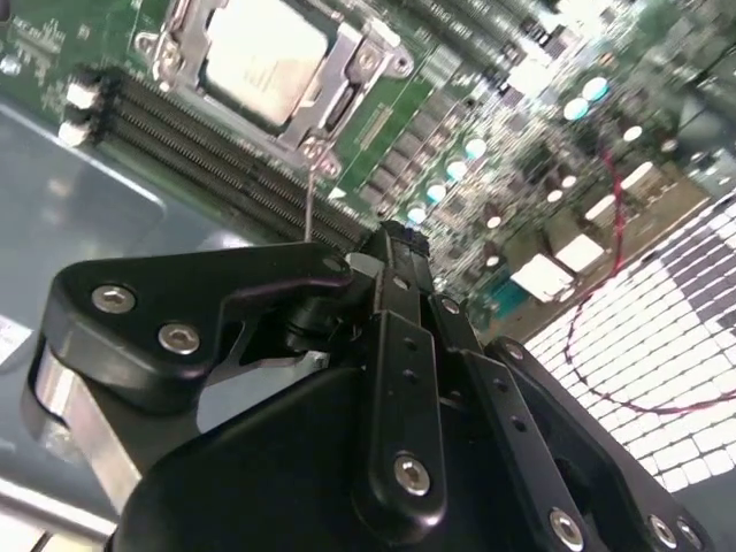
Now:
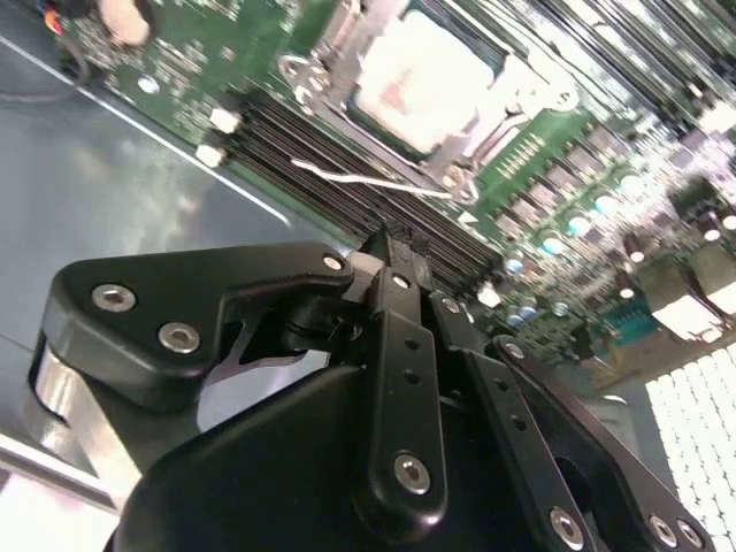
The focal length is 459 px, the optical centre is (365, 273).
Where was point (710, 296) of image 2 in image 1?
[558, 255]
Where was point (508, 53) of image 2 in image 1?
[339, 21]
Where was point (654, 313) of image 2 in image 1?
[513, 276]
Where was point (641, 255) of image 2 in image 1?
[497, 221]
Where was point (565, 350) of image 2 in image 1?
hidden
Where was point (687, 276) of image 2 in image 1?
[542, 239]
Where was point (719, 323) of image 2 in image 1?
[571, 282]
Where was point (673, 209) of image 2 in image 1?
[521, 174]
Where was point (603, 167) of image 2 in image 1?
[449, 134]
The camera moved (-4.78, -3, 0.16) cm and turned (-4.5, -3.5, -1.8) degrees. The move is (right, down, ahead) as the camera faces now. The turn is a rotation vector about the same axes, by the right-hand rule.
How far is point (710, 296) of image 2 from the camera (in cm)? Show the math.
Same point in image 1: (558, 255)
Lens distortion: small
Corrected for the turn = (558, 255) rotated by (4.5, 3.5, 1.8) degrees = (594, 224)
Disparity in x = 594 - 710 = -116 px
Pixels from centre = 594 - 365 = 229 px
Depth = (focal length × move right - pixels from centre × move ahead) / disparity = (459 × (-4.78) - 229 × 0.16) / (-116) = (-2194.02 - 36.64) / (-116) = -2230.66 / (-116) = 19.2 cm
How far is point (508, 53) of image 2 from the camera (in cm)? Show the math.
Same point in image 1: (339, 21)
Lens distortion: small
Corrected for the turn = (339, 21) rotated by (4.5, 3.5, 1.8) degrees = (375, -28)
Disparity in x = 375 - 508 = -133 px
Pixels from centre = 375 - 365 = 10 px
Depth = (focal length × move right - pixels from centre × move ahead) / disparity = (459 × (-4.78) - 10 × 0.16) / (-133) = (-2194.02 - 1.6) / (-133) = -2195.62 / (-133) = 16.5 cm
